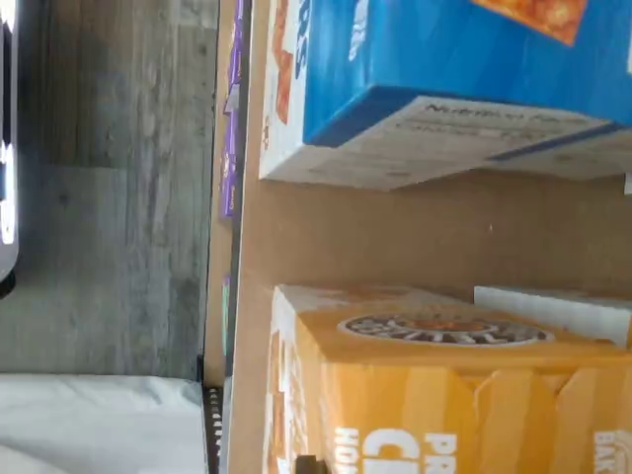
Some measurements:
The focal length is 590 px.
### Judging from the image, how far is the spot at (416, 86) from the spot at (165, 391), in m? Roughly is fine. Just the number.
0.91

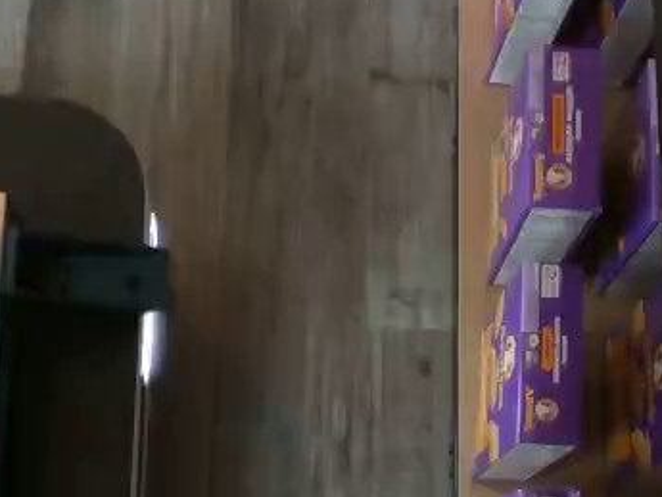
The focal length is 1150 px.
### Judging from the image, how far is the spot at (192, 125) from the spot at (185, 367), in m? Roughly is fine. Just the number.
0.25

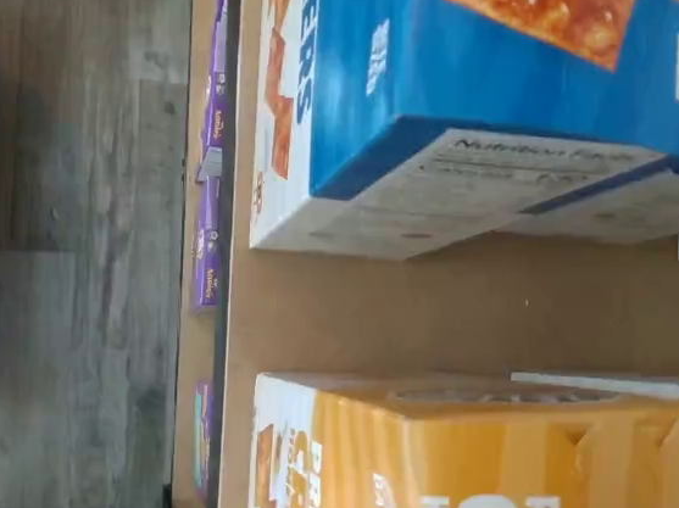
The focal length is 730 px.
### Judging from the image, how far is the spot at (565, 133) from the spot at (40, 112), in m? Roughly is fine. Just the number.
0.99

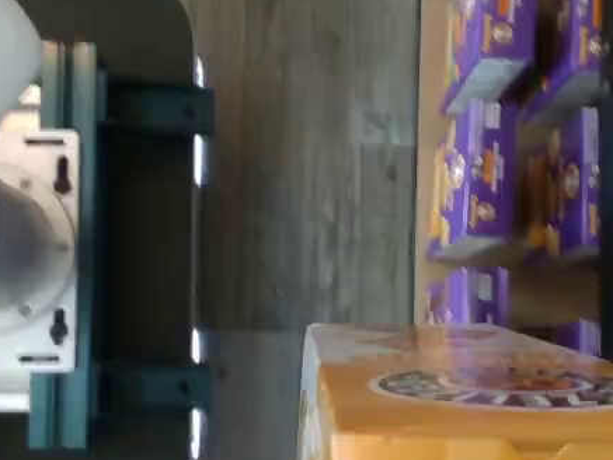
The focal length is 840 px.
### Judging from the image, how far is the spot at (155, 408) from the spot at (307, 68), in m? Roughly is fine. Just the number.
0.56

